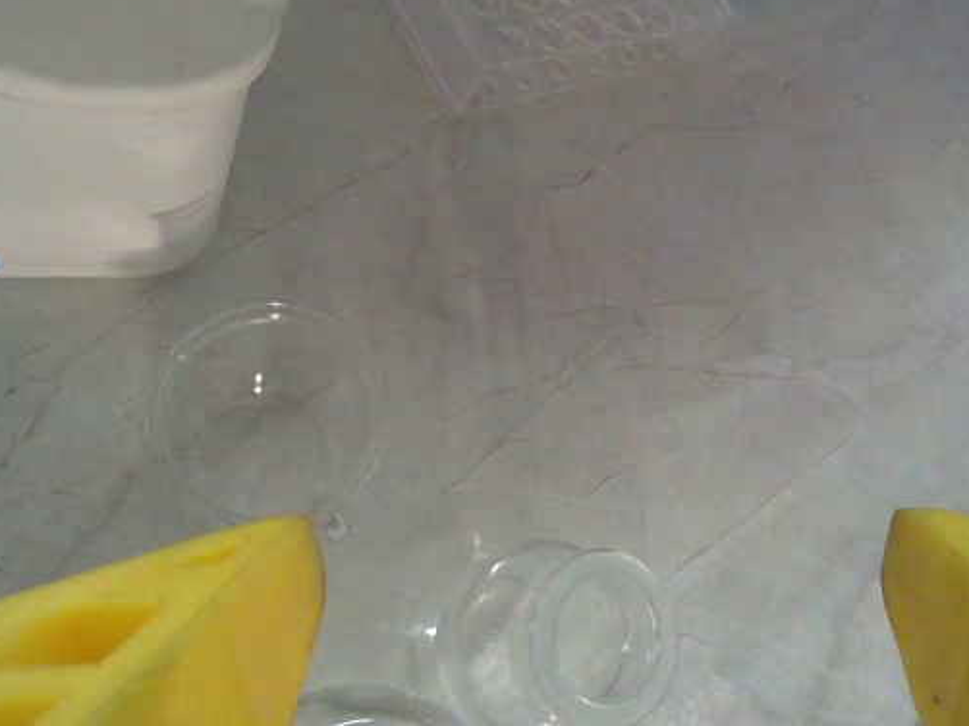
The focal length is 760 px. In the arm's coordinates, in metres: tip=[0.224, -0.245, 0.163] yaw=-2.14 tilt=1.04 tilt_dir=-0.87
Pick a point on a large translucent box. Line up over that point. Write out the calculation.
Large translucent box: at (124, 89)
Spot straight below the gripper: (359, 628)
Offset right in the image ≈ -0.072 m
Offset up in the image ≈ 0.072 m
Image right, in the arm's axes = (cos(yaw), sin(yaw)) = (cos(-2.14), sin(-2.14)) = (-0.539, -0.842)
Image up, in the arm's axes = (-sin(yaw), cos(yaw)) = (0.842, -0.539)
Move = offset right × image right + offset up × image up = -0.072 × (-0.539, -0.842) + 0.072 × (0.842, -0.539) = (0.099, 0.022) m
Target = tip + move = (0.224, -0.245) + (0.099, 0.022) = (0.323, -0.223) m
Length of the move = √(0.099² + 0.022²) = 0.101 m
Lined up to begin with (within 0.02 m)? 0.101 ≥ 0.02, so no
